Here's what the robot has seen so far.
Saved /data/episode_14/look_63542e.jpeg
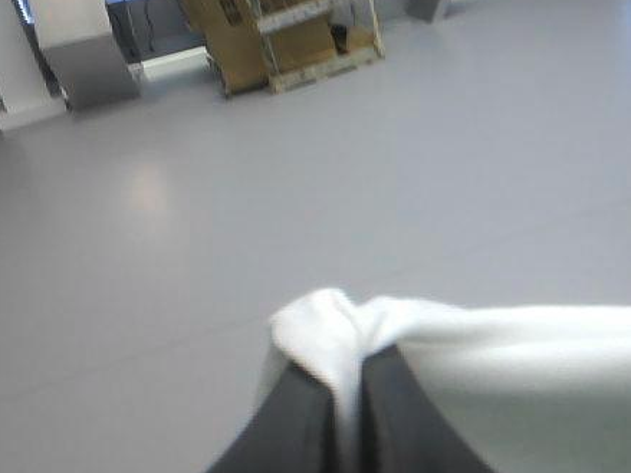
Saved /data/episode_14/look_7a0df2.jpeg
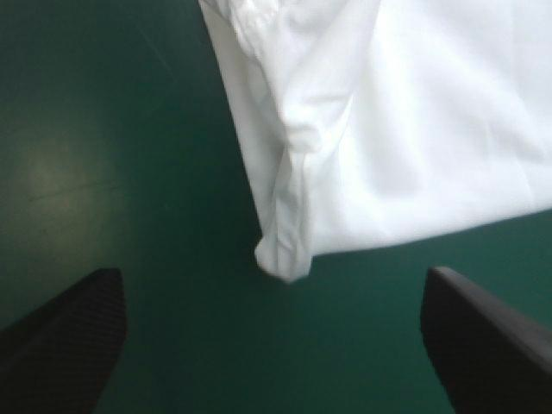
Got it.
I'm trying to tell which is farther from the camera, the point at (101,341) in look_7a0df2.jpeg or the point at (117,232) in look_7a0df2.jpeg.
The point at (117,232) in look_7a0df2.jpeg

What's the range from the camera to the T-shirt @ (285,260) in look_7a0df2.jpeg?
172 mm

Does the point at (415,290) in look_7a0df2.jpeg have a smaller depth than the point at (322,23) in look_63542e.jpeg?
Yes

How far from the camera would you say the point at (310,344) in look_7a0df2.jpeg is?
192 mm

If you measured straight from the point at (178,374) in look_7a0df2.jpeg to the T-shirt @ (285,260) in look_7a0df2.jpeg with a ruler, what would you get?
73 mm

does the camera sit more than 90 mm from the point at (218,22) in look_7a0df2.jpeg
Yes

